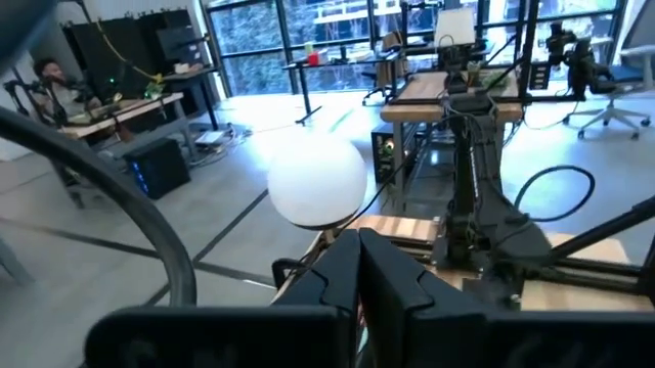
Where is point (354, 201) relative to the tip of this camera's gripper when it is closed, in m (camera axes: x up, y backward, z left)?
(-0.009, -0.519, -0.037)

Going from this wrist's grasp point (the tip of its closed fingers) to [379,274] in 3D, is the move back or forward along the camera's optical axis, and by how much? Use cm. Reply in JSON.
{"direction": "back", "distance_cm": 3.3}

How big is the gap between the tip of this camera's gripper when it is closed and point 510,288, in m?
0.43

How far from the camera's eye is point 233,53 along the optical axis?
215.23 inches

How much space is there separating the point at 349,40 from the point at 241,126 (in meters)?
2.05

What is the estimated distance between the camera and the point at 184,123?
3.73 metres

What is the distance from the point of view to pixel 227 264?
226.3 centimetres

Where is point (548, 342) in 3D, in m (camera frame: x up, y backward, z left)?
(-0.017, -0.035, -0.023)

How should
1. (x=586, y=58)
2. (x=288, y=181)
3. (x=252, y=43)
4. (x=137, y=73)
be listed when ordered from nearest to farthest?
(x=288, y=181) < (x=586, y=58) < (x=137, y=73) < (x=252, y=43)

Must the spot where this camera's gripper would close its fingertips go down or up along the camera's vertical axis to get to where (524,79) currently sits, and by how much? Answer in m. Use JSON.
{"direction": "up", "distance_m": 0.592}

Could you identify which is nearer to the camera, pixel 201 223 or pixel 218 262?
pixel 218 262

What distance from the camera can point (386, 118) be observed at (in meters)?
2.07

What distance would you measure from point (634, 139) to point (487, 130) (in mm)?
3557

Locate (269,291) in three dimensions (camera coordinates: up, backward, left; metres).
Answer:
(-0.631, -1.993, 0.361)

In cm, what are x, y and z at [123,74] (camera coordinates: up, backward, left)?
(122.0, -354.0, 222.5)

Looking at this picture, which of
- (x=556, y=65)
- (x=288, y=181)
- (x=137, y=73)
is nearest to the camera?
(x=288, y=181)

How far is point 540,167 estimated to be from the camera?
282.4 cm

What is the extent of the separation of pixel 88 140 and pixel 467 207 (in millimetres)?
3453

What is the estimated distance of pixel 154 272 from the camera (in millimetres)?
2268

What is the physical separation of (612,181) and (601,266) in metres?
2.35

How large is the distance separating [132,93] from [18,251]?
1.84m

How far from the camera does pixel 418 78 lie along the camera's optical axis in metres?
2.59

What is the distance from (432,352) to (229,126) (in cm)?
489.2

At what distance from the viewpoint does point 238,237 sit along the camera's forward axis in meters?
2.53

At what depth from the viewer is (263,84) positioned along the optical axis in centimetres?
559.4

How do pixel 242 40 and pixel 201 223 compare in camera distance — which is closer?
pixel 201 223

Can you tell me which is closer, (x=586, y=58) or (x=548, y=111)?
(x=586, y=58)
